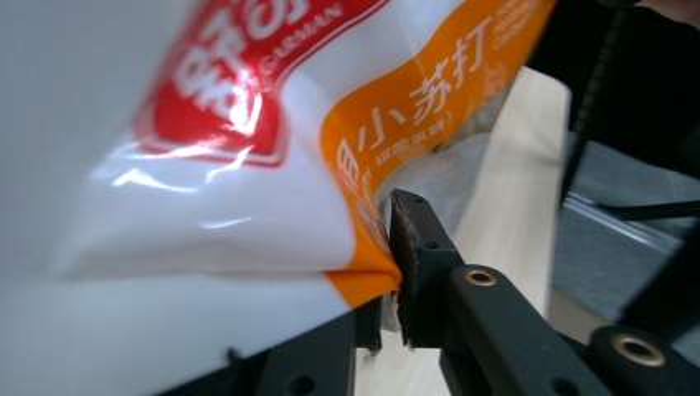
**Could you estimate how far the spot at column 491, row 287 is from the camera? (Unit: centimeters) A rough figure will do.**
about 7 cm

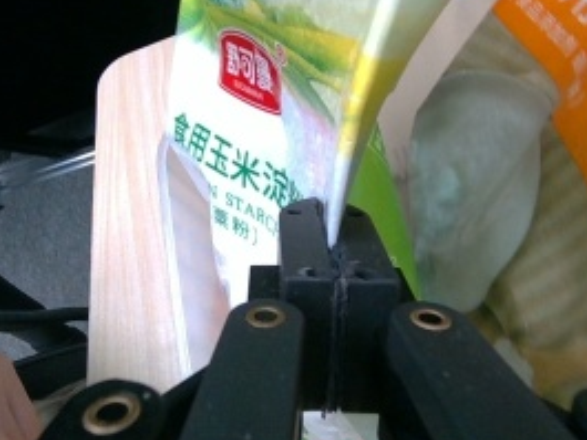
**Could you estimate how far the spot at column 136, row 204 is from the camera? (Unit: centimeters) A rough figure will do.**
about 29 cm

